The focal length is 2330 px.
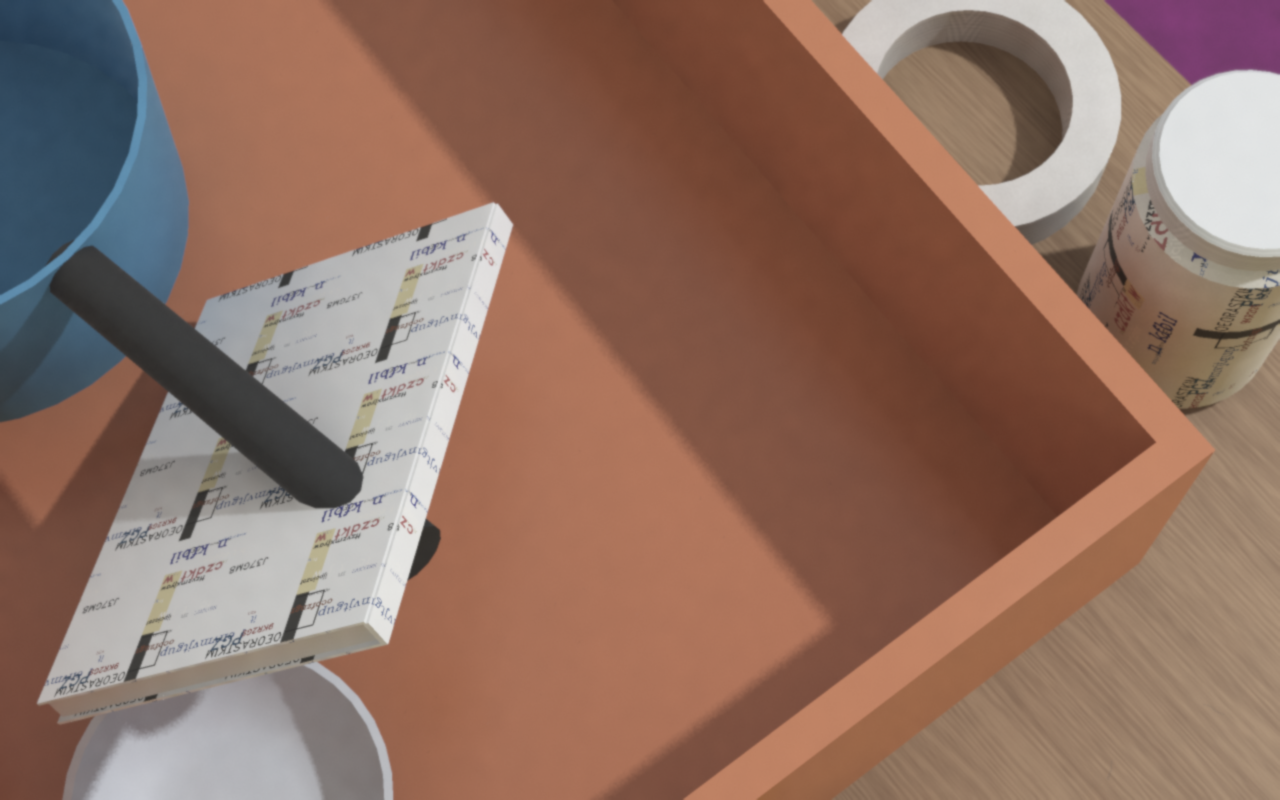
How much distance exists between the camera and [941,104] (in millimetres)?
918

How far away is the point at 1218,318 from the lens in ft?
2.584

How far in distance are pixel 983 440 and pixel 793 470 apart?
7.2 centimetres

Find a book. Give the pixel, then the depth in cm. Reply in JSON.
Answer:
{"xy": [239, 540], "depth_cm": 74.4}

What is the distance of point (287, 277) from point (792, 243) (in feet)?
0.631

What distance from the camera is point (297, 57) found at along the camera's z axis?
92.2 centimetres

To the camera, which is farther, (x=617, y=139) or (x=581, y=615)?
(x=617, y=139)

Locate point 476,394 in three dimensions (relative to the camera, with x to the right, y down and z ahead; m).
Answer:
(-0.061, -0.002, 0.870)

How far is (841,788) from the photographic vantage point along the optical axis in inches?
31.94

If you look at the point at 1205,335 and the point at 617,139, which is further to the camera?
the point at 617,139

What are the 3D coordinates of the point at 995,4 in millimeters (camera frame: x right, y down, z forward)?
(138, -154, 907)

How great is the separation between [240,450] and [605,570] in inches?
6.14

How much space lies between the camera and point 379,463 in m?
0.734

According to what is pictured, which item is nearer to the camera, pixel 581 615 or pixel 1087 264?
pixel 581 615

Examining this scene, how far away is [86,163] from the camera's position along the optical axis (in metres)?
0.900

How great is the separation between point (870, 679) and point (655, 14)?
12.05 inches

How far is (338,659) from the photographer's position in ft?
2.733

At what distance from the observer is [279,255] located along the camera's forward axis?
2.922 ft
